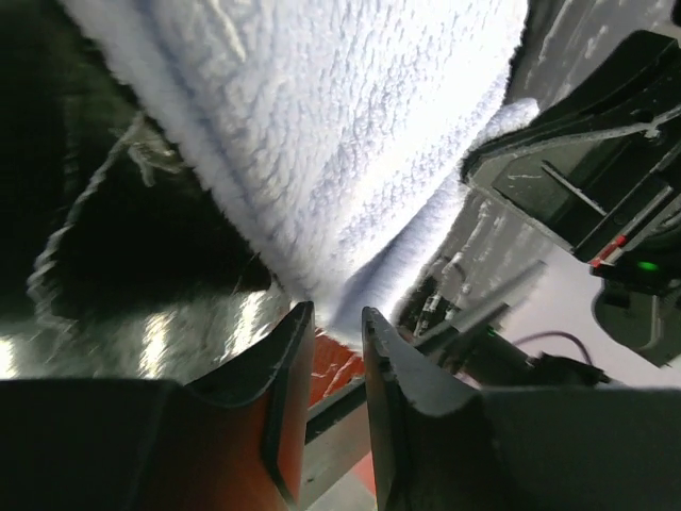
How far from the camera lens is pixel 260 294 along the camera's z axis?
0.146 meters

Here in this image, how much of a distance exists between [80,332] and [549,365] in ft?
1.551

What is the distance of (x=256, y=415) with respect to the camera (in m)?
0.070

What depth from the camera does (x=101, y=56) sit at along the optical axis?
7.2 centimetres

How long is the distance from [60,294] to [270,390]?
0.053 metres

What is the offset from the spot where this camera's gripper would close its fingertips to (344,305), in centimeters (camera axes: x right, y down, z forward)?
(0.3, -0.2, 1.2)

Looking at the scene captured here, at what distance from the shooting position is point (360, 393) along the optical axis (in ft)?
0.963

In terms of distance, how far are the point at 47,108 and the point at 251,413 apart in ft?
0.206

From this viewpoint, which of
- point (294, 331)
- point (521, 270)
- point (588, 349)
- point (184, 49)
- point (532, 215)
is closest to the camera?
point (184, 49)

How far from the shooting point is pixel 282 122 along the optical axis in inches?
3.86

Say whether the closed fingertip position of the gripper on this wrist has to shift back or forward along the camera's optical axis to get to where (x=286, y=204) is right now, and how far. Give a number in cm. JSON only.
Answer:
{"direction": "back", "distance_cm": 3.7}

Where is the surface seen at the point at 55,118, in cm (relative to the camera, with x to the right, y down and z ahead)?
(-5.1, -2.5, 7.3)

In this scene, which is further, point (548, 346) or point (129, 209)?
point (548, 346)

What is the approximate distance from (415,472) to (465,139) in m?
0.128

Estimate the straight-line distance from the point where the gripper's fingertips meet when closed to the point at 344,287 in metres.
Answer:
0.010

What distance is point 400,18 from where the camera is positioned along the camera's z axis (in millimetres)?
105

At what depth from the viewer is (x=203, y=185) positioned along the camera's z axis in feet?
0.340

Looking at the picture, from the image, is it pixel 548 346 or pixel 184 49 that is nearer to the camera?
pixel 184 49

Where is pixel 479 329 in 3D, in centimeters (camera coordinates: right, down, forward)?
(16.1, 8.2, 48.5)

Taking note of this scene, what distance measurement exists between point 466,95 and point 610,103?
94 millimetres

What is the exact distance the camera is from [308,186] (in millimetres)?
114

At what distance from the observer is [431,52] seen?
118mm

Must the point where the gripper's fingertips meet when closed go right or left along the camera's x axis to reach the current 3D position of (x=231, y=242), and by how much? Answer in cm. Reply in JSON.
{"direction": "left", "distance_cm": 3.1}

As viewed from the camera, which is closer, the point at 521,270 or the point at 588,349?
the point at 521,270

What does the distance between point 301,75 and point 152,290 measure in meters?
0.066

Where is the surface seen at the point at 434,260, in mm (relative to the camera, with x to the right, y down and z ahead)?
(58, 1, 261)

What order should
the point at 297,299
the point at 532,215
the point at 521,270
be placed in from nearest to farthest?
the point at 297,299 < the point at 532,215 < the point at 521,270
